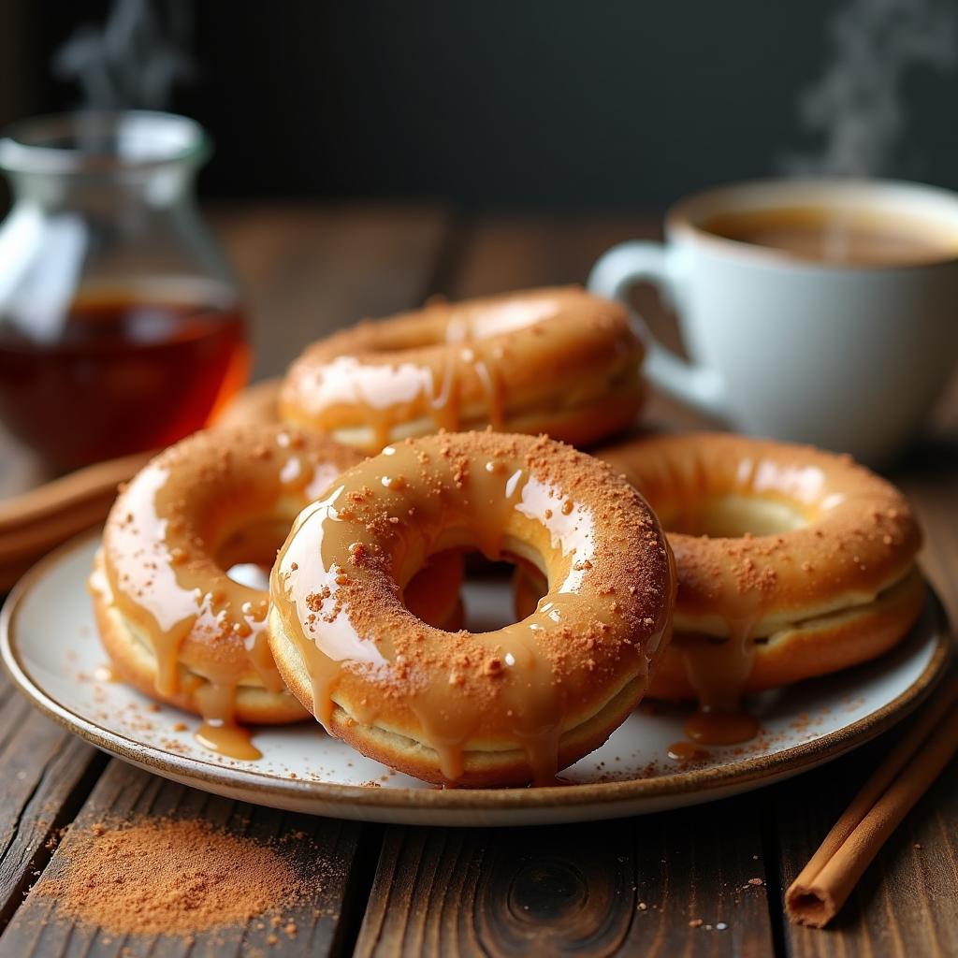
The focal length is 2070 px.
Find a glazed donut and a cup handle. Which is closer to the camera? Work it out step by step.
Glazed donut: at (473, 674), depth ≈ 39.8 cm
Cup handle: at (657, 355), depth ≈ 63.0 cm
Compare the depths: 39.8 < 63.0
Closer to the camera: glazed donut
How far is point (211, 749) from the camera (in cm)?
42.9
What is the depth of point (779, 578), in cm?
44.4
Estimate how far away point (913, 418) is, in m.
0.60
